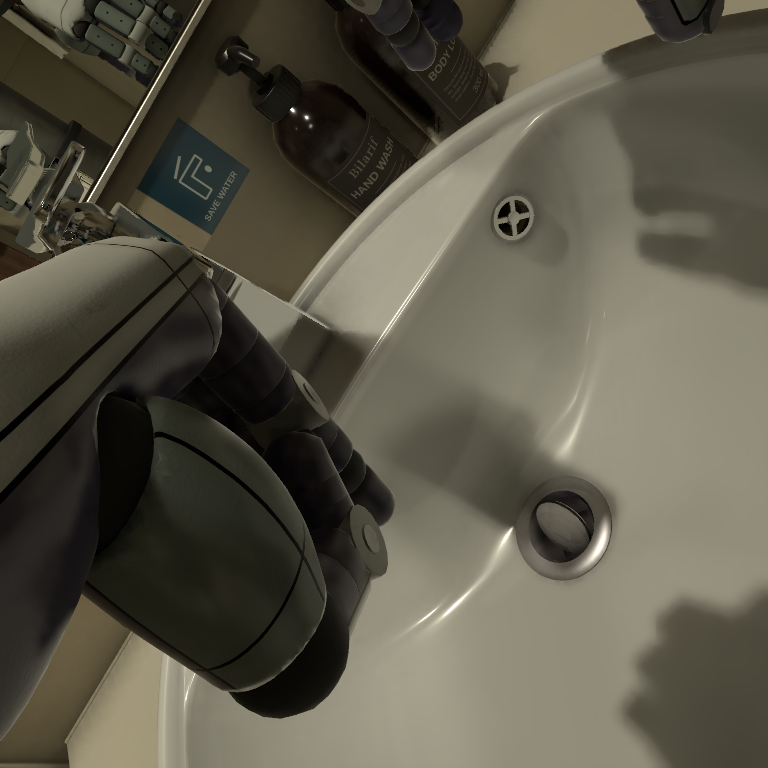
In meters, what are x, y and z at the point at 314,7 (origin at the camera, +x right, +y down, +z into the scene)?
(-0.050, -0.268, 0.437)

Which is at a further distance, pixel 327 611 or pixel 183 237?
pixel 183 237

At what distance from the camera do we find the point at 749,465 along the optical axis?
299mm

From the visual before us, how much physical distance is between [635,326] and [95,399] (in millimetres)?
339

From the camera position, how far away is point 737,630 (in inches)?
10.91

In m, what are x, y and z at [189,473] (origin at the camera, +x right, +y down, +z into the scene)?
(-0.025, 0.012, 0.080)

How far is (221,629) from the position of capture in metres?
0.086

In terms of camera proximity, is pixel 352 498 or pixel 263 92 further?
pixel 263 92

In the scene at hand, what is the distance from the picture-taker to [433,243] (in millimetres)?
342

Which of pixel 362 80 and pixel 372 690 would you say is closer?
pixel 372 690

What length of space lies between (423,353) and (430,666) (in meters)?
0.190

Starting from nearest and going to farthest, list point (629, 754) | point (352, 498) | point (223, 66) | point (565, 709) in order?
point (352, 498) < point (629, 754) < point (565, 709) < point (223, 66)

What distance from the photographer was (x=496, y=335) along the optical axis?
1.214ft

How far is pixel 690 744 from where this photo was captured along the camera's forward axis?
0.270 metres

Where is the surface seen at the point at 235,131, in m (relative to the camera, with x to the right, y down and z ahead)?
(-0.106, -0.181, 0.440)

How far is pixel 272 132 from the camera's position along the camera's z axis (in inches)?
17.85

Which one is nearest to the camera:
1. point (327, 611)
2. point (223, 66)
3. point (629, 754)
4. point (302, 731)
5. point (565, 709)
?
point (327, 611)

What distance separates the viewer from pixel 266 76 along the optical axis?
40.1cm

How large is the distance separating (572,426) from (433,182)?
171mm

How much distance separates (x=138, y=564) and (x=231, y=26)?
0.434 metres

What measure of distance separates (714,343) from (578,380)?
8.1 centimetres

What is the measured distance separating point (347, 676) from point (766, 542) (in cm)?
24.5

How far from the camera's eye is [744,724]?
10.17 inches
